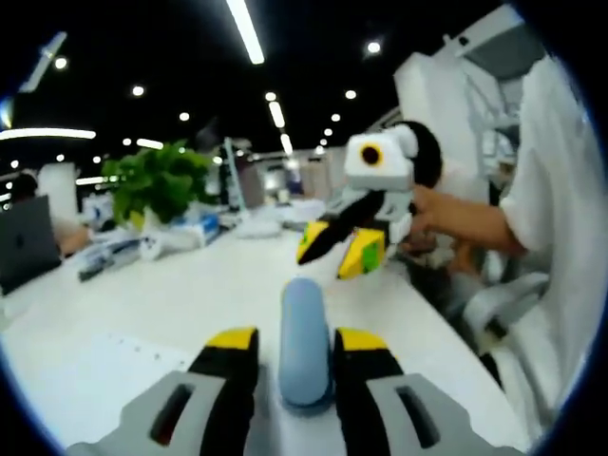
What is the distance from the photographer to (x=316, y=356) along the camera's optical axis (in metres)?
0.073

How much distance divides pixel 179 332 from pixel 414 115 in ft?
9.889

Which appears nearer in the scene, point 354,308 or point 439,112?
point 354,308

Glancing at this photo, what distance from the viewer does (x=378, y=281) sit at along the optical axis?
0.698 feet

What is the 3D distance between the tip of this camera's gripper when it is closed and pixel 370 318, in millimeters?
69

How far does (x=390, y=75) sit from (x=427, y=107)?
1423mm

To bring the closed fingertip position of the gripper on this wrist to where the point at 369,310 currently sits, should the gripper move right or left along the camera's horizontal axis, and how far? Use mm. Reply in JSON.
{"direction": "right", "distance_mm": 62}

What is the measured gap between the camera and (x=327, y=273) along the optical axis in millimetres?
249

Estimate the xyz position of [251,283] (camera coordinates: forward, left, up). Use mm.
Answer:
(233, 61, -58)

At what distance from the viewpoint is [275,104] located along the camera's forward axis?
362.3 cm

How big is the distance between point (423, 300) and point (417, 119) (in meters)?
2.803

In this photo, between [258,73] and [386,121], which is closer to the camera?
[258,73]

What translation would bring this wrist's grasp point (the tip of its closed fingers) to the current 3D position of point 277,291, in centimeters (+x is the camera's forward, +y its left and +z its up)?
(8.9, 2.3, -1.0)

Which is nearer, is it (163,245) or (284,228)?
(163,245)

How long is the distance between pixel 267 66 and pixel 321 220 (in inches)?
133.15

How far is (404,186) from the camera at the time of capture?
20.0 centimetres

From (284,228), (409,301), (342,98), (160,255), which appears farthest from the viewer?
(342,98)

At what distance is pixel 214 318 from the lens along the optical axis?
0.163m

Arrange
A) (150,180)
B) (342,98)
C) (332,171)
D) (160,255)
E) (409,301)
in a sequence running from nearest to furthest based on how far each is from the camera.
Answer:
1. (409,301)
2. (150,180)
3. (160,255)
4. (342,98)
5. (332,171)

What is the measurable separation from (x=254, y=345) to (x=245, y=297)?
11.6 cm

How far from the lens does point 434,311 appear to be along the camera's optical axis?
0.465ft

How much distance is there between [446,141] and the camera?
1570mm

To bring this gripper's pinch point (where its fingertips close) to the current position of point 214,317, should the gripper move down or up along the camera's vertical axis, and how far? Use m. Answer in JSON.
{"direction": "down", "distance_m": 0.026}

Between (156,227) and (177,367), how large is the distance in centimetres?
39.9

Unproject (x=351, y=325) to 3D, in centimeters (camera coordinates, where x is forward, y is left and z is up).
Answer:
(14.7, -3.9, -7.2)

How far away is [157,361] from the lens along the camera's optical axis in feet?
0.326

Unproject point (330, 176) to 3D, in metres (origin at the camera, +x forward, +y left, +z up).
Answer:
(6.068, -0.882, 1.837)
